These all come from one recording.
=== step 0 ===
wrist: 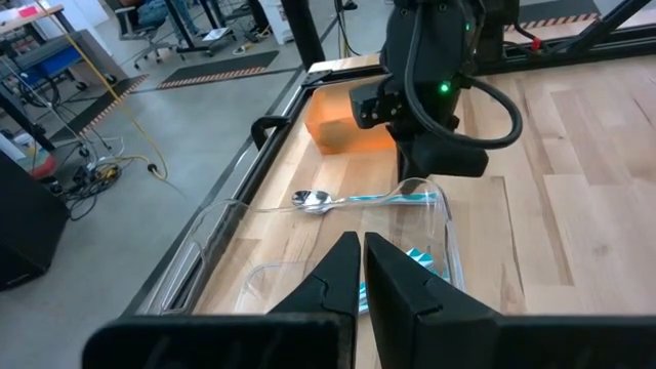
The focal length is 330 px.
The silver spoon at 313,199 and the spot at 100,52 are sixteen feet apart.
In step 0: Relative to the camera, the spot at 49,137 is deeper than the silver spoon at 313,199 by ten feet.
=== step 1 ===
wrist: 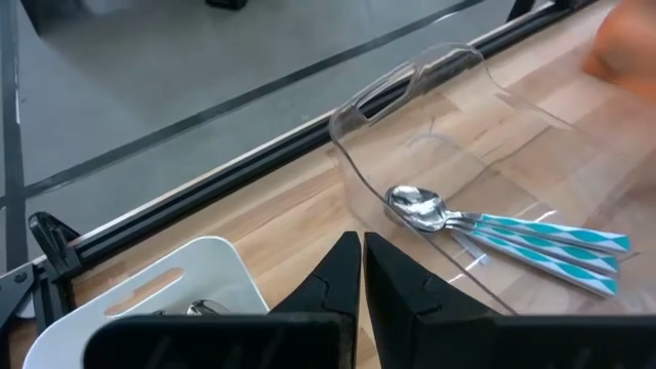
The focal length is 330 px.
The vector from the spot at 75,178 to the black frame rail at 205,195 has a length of five feet.
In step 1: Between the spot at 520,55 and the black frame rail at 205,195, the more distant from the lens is the spot at 520,55.
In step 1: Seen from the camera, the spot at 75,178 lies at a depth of five feet.
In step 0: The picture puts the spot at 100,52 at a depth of thirteen feet.
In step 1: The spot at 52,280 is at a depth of one foot.
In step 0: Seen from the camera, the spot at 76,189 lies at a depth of nine feet.
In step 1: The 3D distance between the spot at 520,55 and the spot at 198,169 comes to four feet.
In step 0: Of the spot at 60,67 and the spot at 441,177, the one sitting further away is the spot at 60,67.
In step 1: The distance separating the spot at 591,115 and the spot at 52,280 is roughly two feet.
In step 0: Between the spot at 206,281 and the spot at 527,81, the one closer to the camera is the spot at 206,281.
